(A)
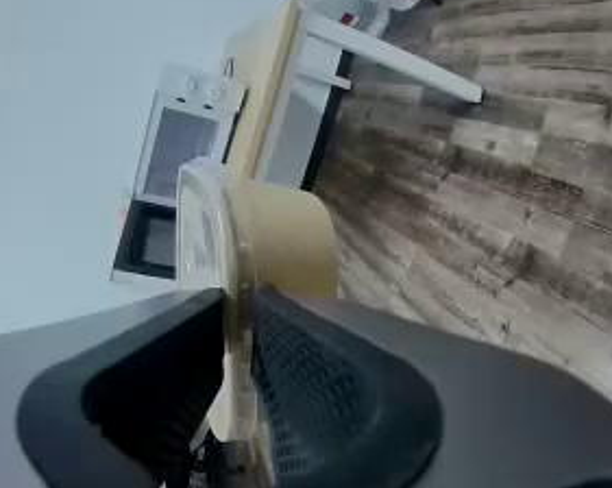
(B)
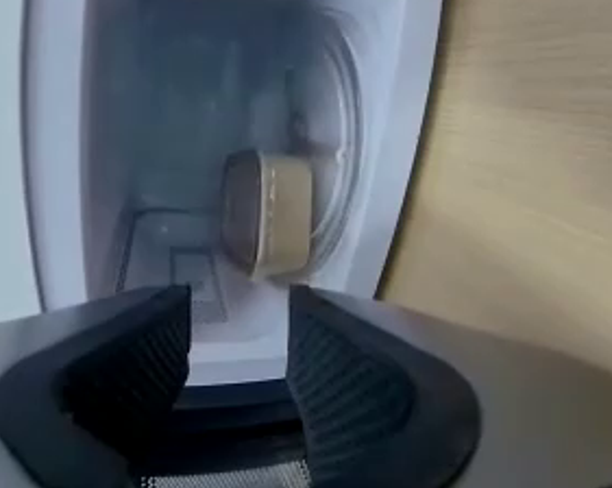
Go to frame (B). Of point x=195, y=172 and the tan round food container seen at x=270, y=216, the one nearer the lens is the tan round food container seen at x=270, y=216.
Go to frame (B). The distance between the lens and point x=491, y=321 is 0.20 meters.
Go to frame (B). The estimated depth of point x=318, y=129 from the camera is 0.27 meters.
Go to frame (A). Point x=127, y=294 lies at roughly 1.95 meters from the camera.
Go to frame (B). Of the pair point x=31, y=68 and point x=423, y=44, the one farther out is point x=423, y=44.
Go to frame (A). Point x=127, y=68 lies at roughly 1.30 meters from the camera.
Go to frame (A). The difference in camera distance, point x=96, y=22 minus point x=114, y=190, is -0.47 meters.
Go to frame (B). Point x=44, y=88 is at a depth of 0.11 meters.
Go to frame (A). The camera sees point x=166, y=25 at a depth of 1.25 meters.
